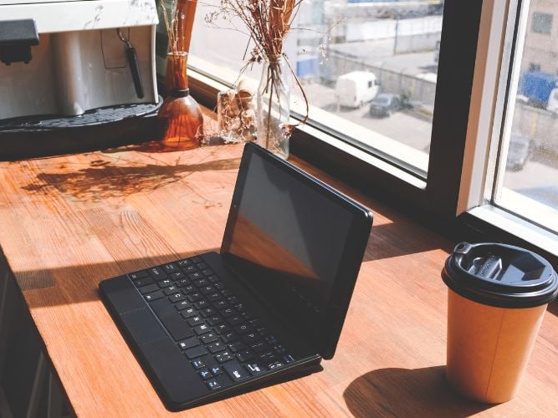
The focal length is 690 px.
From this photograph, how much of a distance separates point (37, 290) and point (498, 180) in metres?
0.72

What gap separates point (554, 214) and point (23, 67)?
1.08 metres

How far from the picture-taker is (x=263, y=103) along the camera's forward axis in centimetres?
135

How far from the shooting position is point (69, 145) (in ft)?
4.89

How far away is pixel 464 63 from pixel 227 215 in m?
0.46

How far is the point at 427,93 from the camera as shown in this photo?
47.1 inches

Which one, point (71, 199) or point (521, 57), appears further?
point (71, 199)

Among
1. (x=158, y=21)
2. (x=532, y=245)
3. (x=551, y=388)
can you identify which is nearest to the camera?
(x=551, y=388)

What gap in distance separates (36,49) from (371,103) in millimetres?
716

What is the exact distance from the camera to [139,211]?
48.4 inches

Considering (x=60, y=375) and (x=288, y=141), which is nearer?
(x=60, y=375)

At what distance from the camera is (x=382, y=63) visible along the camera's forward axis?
4.40 ft

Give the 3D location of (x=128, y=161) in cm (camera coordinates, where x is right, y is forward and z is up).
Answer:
(-32, 146, 10)

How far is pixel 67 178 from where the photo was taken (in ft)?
4.49

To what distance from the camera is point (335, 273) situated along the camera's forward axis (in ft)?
2.61

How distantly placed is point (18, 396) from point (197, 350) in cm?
153

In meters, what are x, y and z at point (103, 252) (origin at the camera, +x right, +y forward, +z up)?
(-0.28, 1.08, -0.07)

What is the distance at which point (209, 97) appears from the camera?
5.95ft

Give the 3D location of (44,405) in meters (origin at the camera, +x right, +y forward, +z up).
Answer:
(-0.67, 1.95, -0.56)

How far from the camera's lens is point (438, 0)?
1.14 metres

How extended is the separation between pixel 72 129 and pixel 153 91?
0.74 ft

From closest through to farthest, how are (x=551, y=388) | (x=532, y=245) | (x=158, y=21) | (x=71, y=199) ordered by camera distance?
(x=551, y=388) → (x=532, y=245) → (x=71, y=199) → (x=158, y=21)

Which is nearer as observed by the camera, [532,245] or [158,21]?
[532,245]
